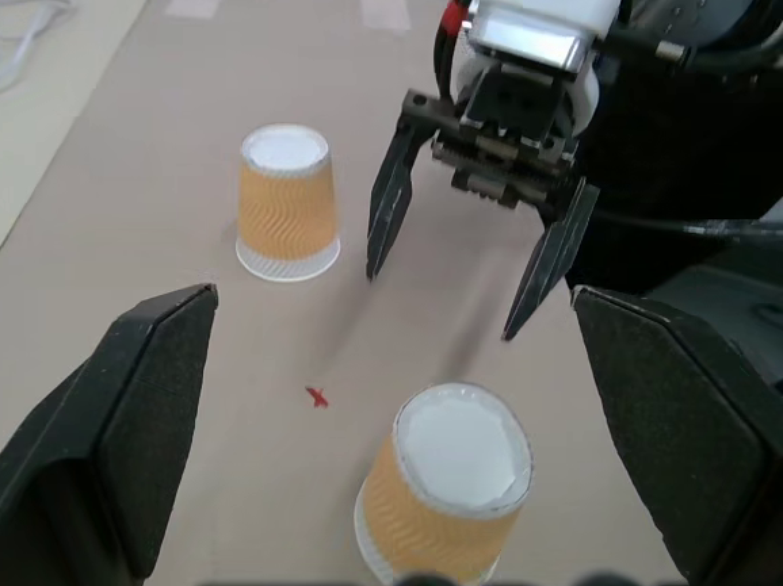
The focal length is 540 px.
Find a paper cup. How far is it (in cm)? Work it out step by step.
Location: (287, 241)
Edges: (287, 125), (287, 280)
Apparent size = 280 − 125 = 155 px
True size ≈ 9.6 cm
Distance = focal length × true size ÷ apparent size = 540 × 9.6 ÷ 155 = 33.4 cm
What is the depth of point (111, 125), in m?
0.461
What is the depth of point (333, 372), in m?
0.301
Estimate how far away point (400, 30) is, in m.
0.633
